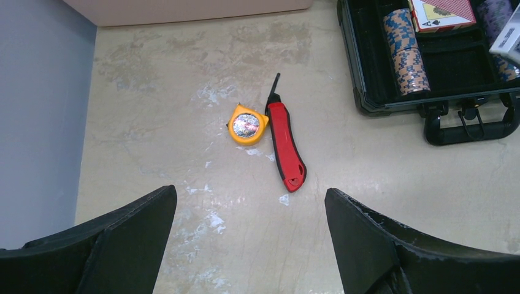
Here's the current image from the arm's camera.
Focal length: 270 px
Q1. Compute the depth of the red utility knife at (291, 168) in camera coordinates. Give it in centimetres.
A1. The range from the camera to the red utility knife is 39.5 cm.

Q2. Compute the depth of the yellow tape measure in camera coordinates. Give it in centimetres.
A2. The range from the camera to the yellow tape measure is 41.3 cm.

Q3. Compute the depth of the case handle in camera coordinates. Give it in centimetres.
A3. The range from the camera to the case handle is 38.6 cm.

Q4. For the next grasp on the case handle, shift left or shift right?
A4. From the hand's current position, the case handle is to the right.

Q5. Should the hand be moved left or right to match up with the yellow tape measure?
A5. To bring the tool in line with the yellow tape measure, nudge it left.

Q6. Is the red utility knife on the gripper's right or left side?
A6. In the photo, the red utility knife is found to the right of the gripper.

